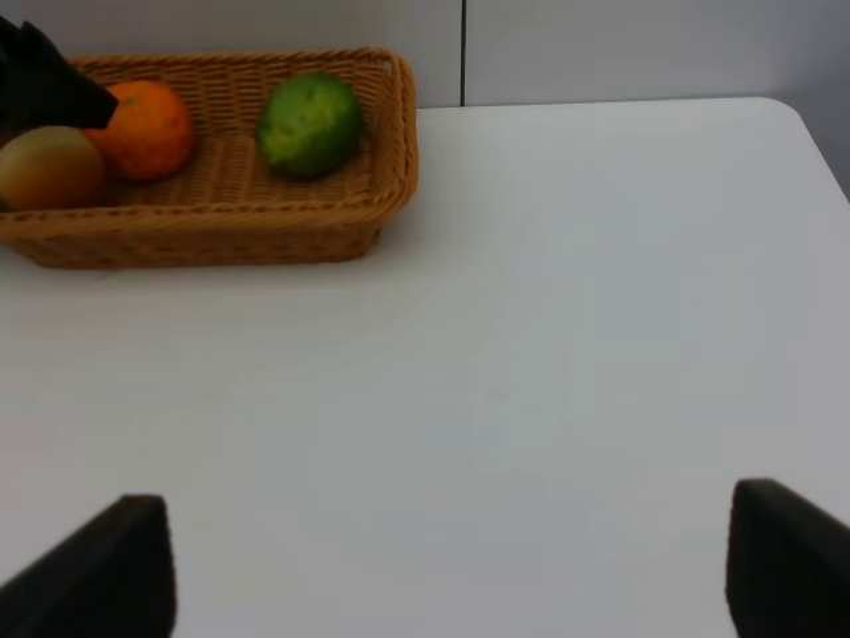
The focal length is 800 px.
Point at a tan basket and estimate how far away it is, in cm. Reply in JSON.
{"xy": [222, 212], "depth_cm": 49.1}
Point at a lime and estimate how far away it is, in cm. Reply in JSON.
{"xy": [311, 120], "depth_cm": 55.9}
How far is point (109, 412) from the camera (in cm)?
46.7
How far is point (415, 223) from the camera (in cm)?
58.4
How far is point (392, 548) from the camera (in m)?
0.403
